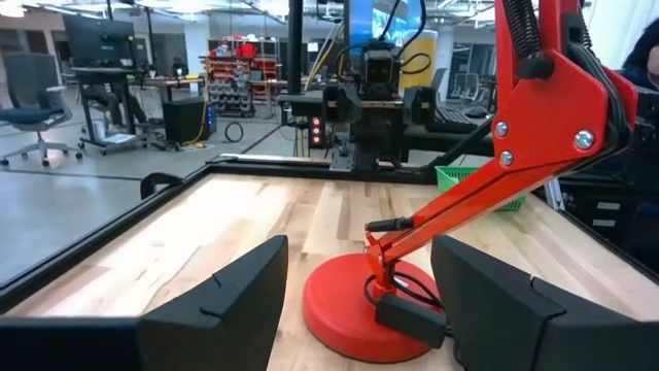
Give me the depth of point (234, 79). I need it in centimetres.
478.3 cm from the camera.
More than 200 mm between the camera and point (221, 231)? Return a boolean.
true
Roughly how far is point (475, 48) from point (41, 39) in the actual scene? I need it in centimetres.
About 565.1 cm, straight-line.
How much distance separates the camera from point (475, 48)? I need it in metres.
It's about 4.488 m away.
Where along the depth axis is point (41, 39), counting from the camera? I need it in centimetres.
Its depth is about 422.1 cm.
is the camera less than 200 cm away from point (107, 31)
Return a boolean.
false
